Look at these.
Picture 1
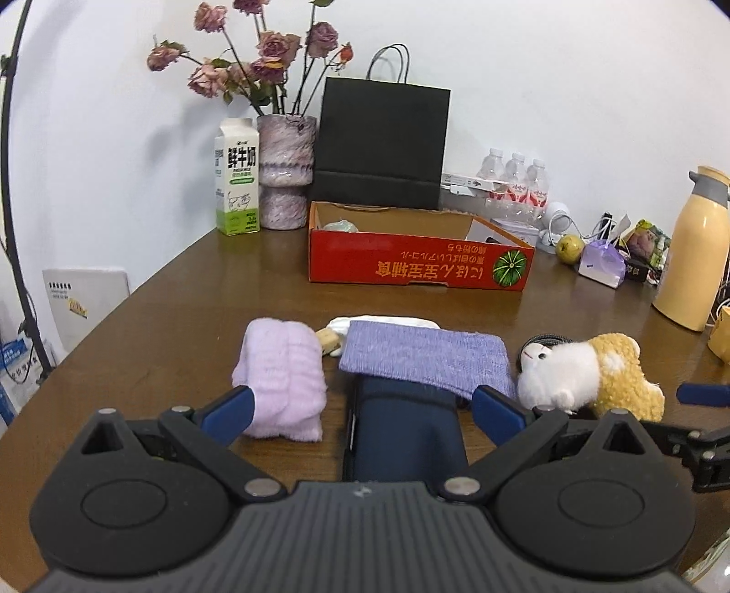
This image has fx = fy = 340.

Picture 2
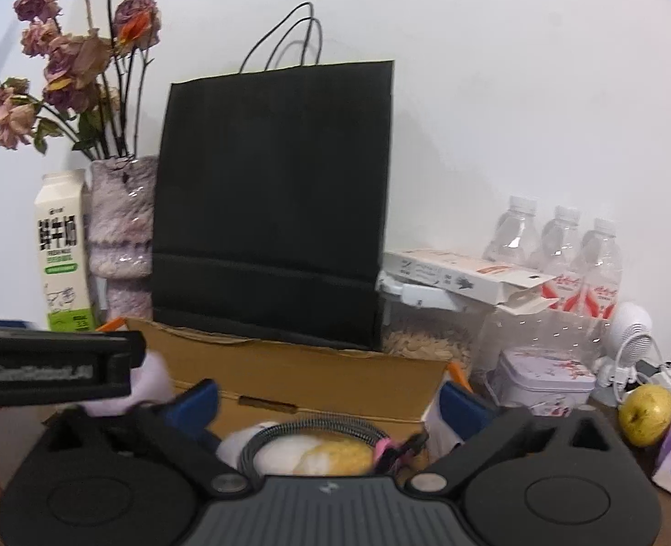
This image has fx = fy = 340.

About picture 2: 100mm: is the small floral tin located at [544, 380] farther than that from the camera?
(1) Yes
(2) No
1
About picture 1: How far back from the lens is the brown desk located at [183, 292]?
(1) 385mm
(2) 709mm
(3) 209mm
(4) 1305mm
1
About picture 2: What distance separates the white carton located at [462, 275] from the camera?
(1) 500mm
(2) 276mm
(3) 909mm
2
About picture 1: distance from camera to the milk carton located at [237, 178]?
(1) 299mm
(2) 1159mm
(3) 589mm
3
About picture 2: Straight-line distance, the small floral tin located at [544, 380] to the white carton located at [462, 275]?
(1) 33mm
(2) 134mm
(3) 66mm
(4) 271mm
2
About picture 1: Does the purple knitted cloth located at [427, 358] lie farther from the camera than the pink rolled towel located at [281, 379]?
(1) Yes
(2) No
1
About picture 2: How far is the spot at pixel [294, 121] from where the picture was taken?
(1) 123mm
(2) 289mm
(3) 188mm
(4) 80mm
2
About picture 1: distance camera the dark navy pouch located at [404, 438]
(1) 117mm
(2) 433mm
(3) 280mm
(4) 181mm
4
